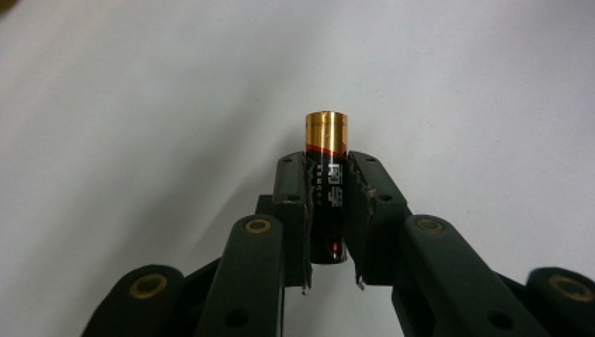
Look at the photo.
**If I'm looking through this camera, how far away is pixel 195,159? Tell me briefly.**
126 mm or so.

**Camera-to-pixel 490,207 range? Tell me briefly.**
Roughly 124 mm from the viewpoint.

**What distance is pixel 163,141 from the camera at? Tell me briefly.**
Roughly 127 mm.

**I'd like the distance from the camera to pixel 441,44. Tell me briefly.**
Close to 136 mm.

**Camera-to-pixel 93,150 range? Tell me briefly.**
It's 126 mm away.

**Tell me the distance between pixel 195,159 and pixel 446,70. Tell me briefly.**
Around 116 mm, point to point.

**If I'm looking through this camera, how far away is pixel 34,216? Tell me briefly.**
122 mm from the camera.

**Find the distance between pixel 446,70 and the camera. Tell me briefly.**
Somewhere near 134 mm.

